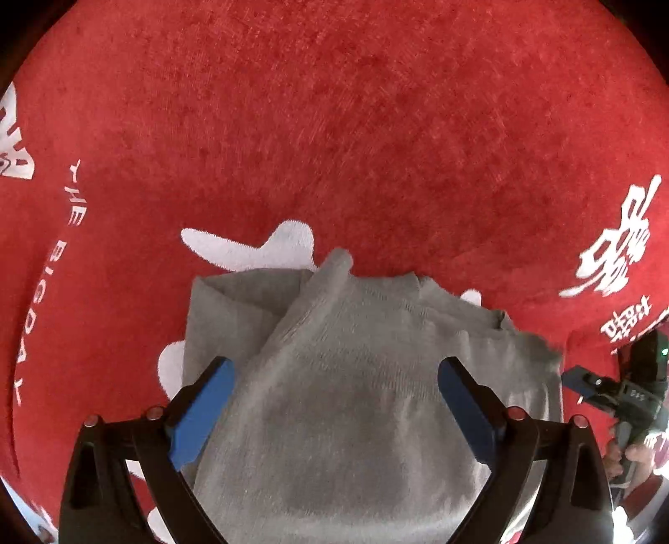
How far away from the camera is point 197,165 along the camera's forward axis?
0.509 feet

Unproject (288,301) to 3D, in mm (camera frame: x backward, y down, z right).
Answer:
(-194, 13, -37)

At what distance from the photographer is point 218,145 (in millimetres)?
141

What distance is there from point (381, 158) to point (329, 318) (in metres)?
0.123

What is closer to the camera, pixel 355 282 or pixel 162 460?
pixel 162 460

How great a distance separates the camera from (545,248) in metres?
0.176

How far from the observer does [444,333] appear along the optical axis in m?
0.234

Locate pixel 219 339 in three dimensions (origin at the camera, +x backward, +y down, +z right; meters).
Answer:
(-0.167, 0.039, -0.083)

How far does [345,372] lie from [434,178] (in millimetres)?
150

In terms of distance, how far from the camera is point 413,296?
229 mm

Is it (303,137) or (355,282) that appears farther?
(355,282)

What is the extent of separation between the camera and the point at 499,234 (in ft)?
0.577

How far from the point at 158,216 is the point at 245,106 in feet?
0.459

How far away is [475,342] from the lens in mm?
243

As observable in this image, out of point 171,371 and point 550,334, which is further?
point 550,334

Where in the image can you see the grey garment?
(347, 376)

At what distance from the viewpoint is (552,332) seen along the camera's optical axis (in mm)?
310

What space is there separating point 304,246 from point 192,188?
0.355ft
